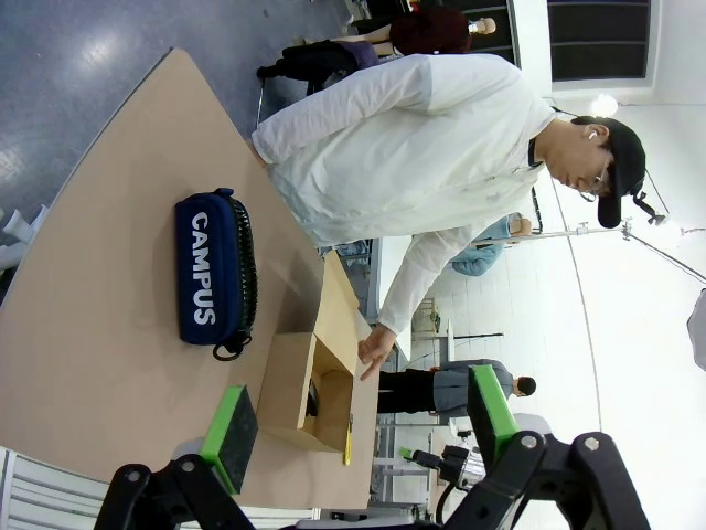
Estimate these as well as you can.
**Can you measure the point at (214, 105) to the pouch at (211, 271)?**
Approx. 0.30 metres

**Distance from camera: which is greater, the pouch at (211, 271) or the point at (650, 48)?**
The point at (650, 48)

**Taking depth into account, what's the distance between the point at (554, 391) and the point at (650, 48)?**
Approx. 4.60 metres

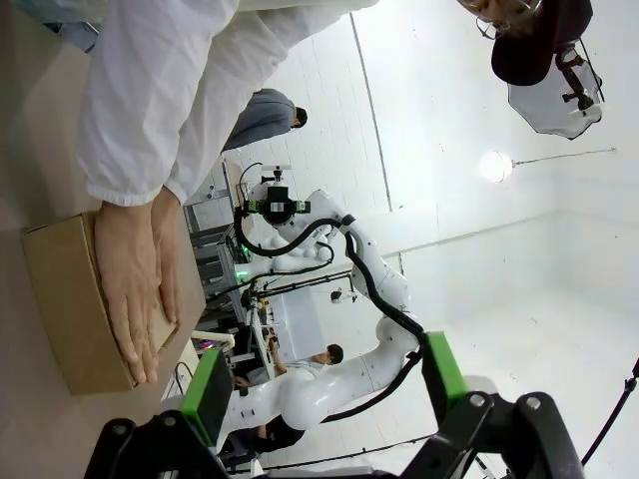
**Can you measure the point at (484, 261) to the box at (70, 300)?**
Approx. 5.26 metres

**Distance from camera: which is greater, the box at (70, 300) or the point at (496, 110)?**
The point at (496, 110)

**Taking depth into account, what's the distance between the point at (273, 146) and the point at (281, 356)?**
Approx. 2.47 metres

